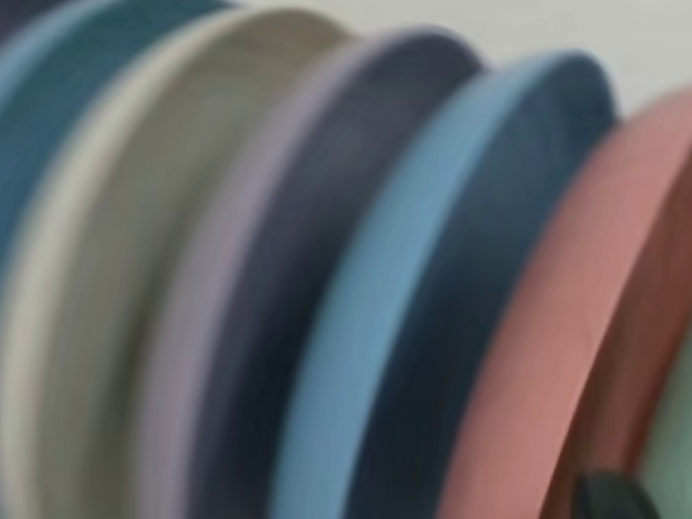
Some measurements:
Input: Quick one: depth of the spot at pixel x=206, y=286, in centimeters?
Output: Close to 22.1 centimeters.
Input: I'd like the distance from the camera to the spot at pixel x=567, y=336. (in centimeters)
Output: 18.7 centimeters from the camera.
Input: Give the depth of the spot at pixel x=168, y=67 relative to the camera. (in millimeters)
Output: Around 259 millimeters.
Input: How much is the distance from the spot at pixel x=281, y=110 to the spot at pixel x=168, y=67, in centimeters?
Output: About 3.5 centimeters.
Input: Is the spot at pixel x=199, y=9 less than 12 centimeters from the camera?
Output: no
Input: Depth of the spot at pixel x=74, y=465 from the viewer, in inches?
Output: Estimated at 9.7 inches.
